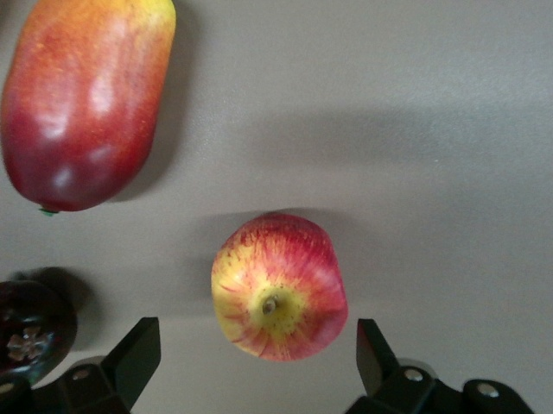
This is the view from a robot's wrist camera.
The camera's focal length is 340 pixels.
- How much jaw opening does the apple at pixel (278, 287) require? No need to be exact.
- About 6 centimetres.
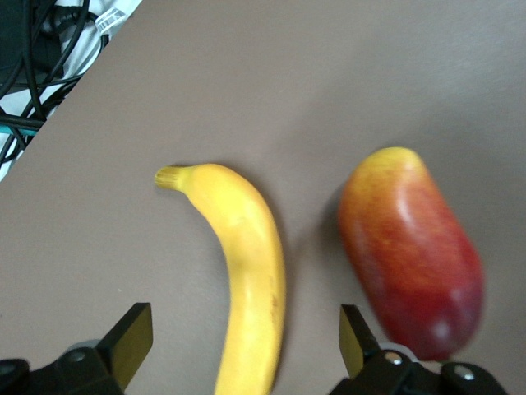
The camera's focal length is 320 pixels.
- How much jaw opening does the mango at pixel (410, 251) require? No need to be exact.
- About 6 centimetres.
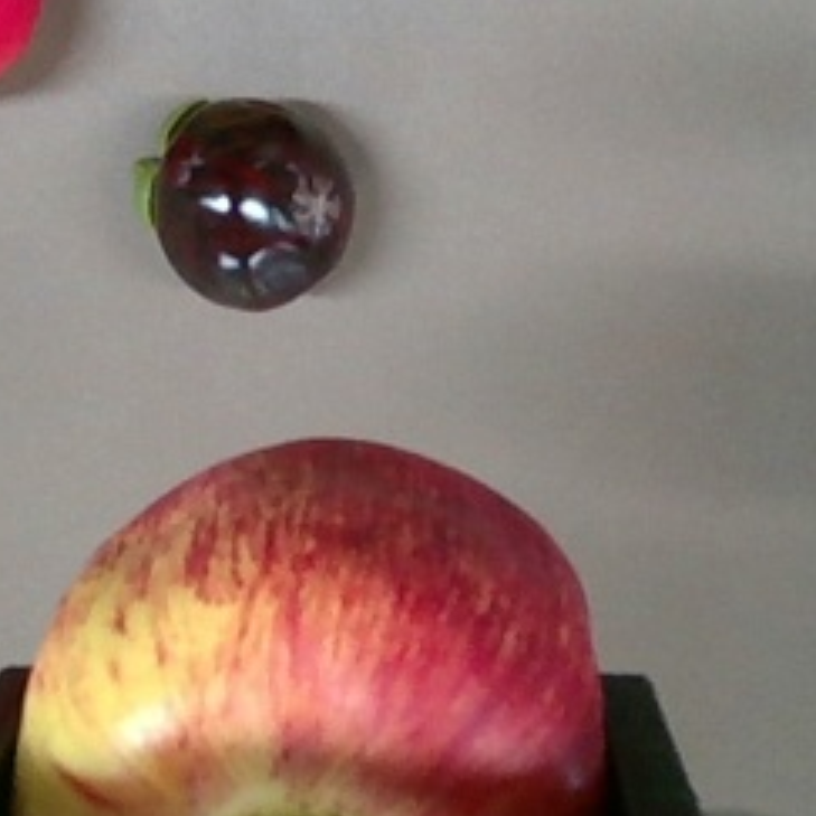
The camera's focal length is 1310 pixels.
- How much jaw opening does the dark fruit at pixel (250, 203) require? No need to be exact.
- About 6 centimetres.
